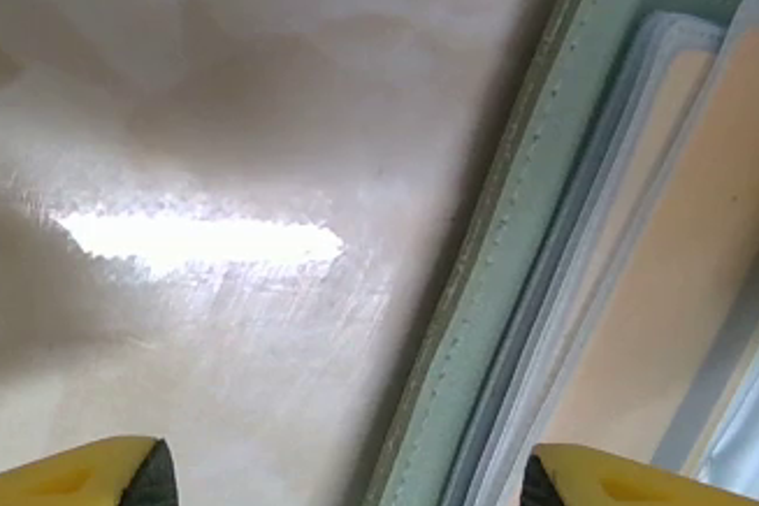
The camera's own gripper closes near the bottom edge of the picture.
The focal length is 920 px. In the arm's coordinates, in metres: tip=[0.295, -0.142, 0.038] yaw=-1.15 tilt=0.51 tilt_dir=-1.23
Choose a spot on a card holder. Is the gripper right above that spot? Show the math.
Card holder: pixel (507, 258)
Spot straight below the gripper: (245, 339)
Gap right in the image ≈ 0.034 m
Gap up in the image ≈ 0.005 m
Image right, in the arm's axes = (cos(yaw), sin(yaw)) = (cos(-1.15), sin(-1.15)) = (0.408, -0.913)
Image up, in the arm's axes = (-sin(yaw), cos(yaw)) = (0.913, 0.408)
Move = gap right · image right + gap up · image up = 0.034 · (0.408, -0.913) + 0.005 · (0.913, 0.408) = (0.018, -0.029) m
New position = tip + move = (0.295, -0.142) + (0.018, -0.029) = (0.313, -0.171) m
Length of the move = √(0.018² + (-0.029)²) = 0.034 m
Lined up (within 0.02 m)? 0.034 ≥ 0.02, so no
